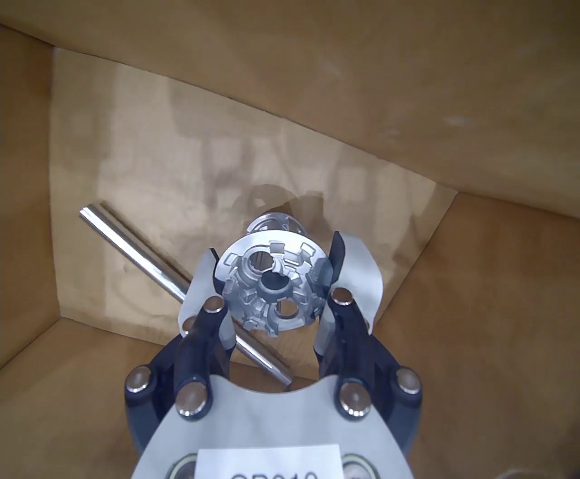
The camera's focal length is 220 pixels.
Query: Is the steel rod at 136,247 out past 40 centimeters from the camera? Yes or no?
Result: No.
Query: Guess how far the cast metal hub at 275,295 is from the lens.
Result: Maybe 11.0 centimeters.
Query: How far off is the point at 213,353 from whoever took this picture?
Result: The point at 213,353 sits about 7.5 centimeters away.
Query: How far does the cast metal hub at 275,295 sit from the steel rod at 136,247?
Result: I'd say 12.1 centimeters.
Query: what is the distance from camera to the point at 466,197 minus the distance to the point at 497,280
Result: 3.9 centimeters behind.
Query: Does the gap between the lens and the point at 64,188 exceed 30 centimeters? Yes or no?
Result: No.
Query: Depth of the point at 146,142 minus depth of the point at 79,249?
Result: Around -2.8 centimeters, I think.
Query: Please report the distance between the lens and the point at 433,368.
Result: The camera is 14.5 centimeters from the point at 433,368.
